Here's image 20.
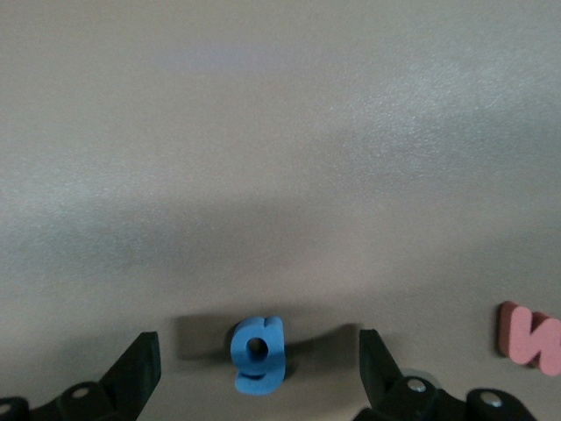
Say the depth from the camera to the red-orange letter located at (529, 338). About 14.7 cm
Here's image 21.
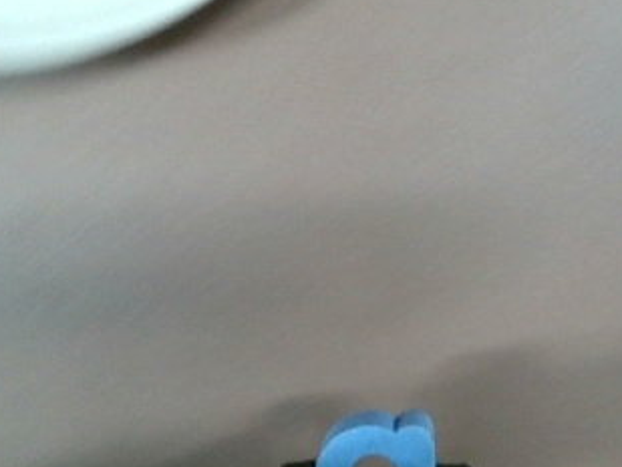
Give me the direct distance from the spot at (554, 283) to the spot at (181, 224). About 9.4 cm
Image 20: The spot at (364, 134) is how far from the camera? About 14.5 cm
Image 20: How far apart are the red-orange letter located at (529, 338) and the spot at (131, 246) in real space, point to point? About 18.1 cm
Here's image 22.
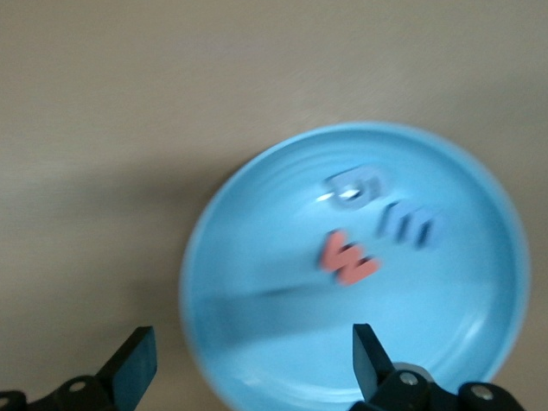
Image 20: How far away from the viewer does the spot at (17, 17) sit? About 14.5 cm
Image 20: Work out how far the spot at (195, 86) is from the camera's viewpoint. About 14.5 cm
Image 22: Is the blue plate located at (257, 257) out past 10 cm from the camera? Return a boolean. True
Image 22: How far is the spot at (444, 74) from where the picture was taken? About 19.8 cm
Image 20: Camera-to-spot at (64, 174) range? About 15.1 cm
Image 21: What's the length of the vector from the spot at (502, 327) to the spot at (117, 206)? About 10.1 cm
